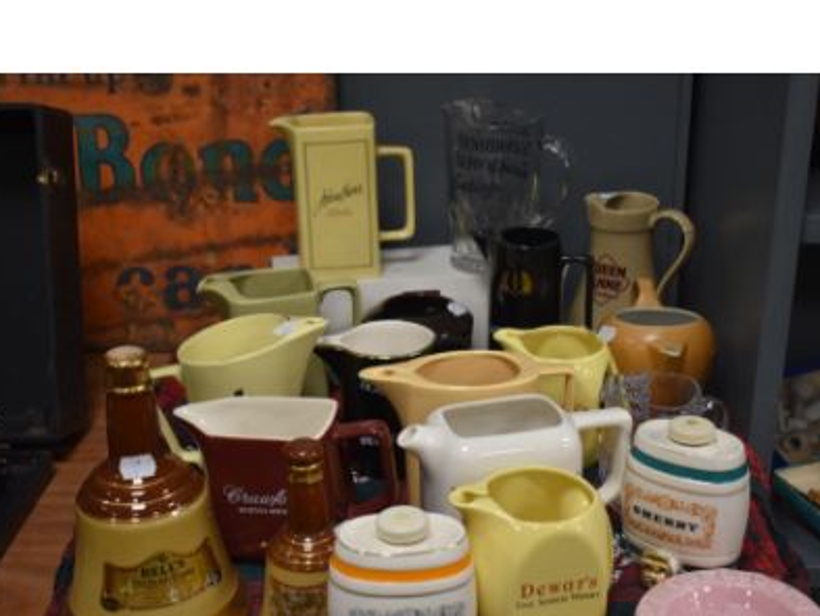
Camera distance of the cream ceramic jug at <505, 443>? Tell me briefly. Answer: It's roughly 1.44 m from the lens.
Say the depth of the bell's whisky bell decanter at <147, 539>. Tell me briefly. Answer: It's roughly 1.36 m from the lens.
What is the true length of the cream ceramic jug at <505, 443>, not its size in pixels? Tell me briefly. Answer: Somewhere around 0.19 m.
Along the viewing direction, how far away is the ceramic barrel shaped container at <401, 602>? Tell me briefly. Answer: The ceramic barrel shaped container at <401, 602> sits about 1.30 m away.
